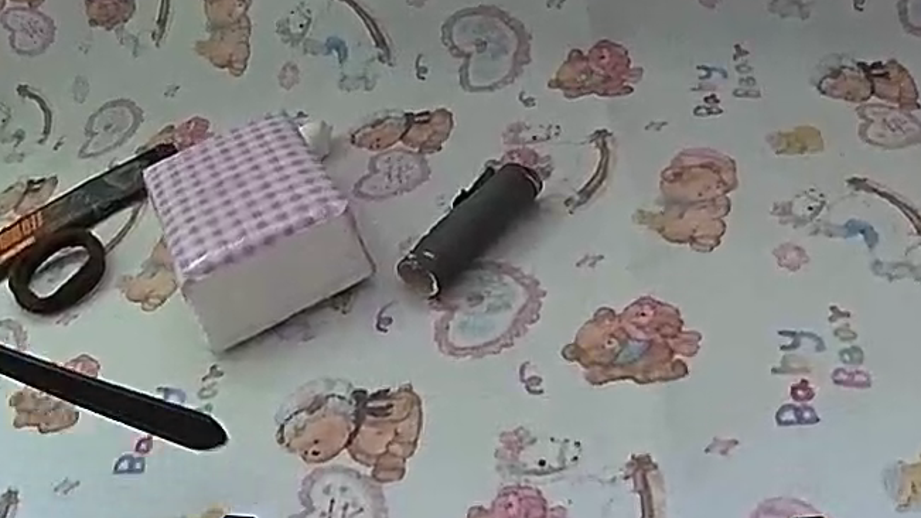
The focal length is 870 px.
If the column index for the pink checked tissue pack were accidentally copied from the black cylindrical tube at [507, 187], would it be too small or too large, with columns numbered left to right?
Options: too large | too small
too large
If the robot pushed the pink checked tissue pack sideways toward the black cylindrical tube, would it push to the right or left, as seen by the camera?
Options: right | left
right
